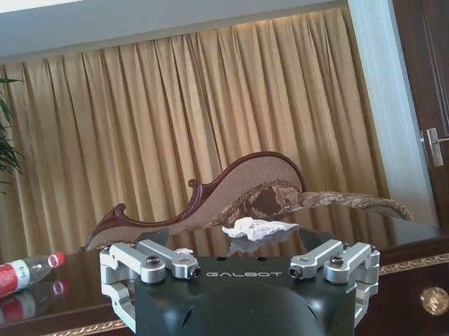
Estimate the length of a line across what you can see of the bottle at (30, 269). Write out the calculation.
Real size ~ 5.5 cm
Opposite edges: (27, 258), (34, 283)
Size in the image = sqrt((34 - 27)**2 + (283 - 258)**2) = 26 px
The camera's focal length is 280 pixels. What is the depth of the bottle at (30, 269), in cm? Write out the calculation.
Distance = focal length * real size / size in the image = 280 * 5.5 / 26 = 59.2 cm
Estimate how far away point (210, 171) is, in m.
2.52
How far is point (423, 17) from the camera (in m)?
1.70
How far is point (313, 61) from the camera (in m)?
2.63
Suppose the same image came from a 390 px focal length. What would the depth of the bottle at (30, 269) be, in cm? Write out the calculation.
Distance = focal length * real size / size in the image = 390 * 5.5 / 26 = 82.5 cm
